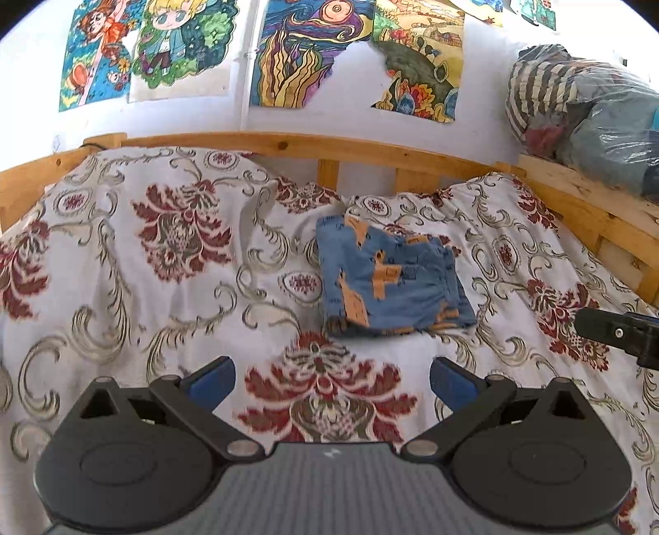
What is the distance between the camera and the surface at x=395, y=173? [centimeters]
68.7
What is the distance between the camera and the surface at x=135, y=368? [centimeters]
23.1
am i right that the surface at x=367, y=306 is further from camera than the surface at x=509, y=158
no
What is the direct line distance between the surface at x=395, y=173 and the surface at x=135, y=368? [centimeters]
66.1
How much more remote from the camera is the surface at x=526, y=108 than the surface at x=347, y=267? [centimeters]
17.7
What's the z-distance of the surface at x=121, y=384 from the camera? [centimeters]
21.1
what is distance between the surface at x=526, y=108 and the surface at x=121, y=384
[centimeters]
92.9
